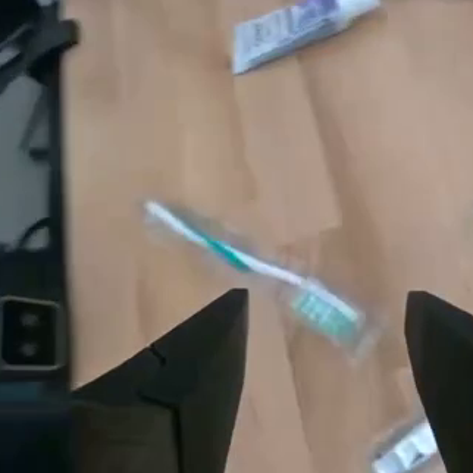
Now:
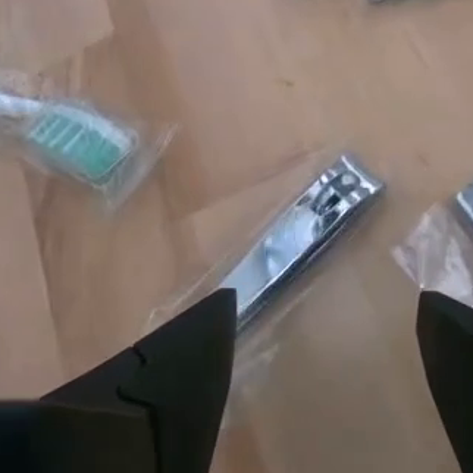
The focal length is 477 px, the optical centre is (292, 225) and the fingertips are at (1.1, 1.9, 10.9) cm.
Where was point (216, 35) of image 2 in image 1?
[417, 245]
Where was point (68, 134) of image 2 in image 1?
[322, 310]
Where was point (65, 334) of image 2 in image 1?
[315, 450]
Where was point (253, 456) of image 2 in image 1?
out of view
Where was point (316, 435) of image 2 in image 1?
out of view
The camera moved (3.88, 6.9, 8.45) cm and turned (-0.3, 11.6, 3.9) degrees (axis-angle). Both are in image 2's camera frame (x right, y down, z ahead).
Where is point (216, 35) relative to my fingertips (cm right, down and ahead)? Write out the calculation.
In image 1: (417, 245)
Lens distortion: small
Without the rotation = (417, 245) rotated by (0.3, -11.6, -3.9) degrees = (319, 237)
Parallax in y = 237 - 35 = 202 px
Pixels from centre = 237 - 225 = 12 px
Depth = (focal length × move down - pixels from centre × move ahead) / parallax = (477 × 6.9 - 12 × 8.45) / 202 = (3291.3 - 101.4) / 202 = 3189.9 / 202 = 15.8 cm
Right of the camera = (x - centre x) × depth / focal length = (216 - 292) × 15.8 / 477 = -2.5 cm
Down from the camera = (y - centre y) × depth / focal length = (35 - 225) × 15.8 / 477 = -6.3 cm
Offset = (right, down, depth) - fingertips = (-2.5, -6.3, 15.8) - (1.1, 1.9, 10.9) = (-3.6, -8.2, 4.9) cm
Is that point where the fingertips would close? no
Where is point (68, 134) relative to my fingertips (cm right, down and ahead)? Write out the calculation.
In image 1: (322, 310)
Lens distortion: small
Without the rotation = (322, 310) rotated by (0.3, -11.6, -3.9) degrees = (231, 309)
Parallax in y = 309 - 134 = 175 px
Pixels from centre = 309 - 225 = 84 px
Depth = (focal length × move down - pixels from centre × move ahead) / parallax = (477 × 6.9 - 84 × 8.45) / 175 = (3291.3 - 709.8) / 175 = 2581.5 / 175 = 14.8 cm
Right of the camera = (x - centre x) × depth / focal length = (68 - 292) × 14.8 / 477 = -7.0 cm
Down from the camera = (y - centre y) × depth / focal length = (134 - 225) × 14.8 / 477 = -2.8 cm
Offset = (right, down, depth) - fingertips = (-7.0, -2.8, 14.8) - (1.1, 1.9, 10.9) = (-8.1, -4.7, 3.9) cm
Is that point where the fingertips would close? no
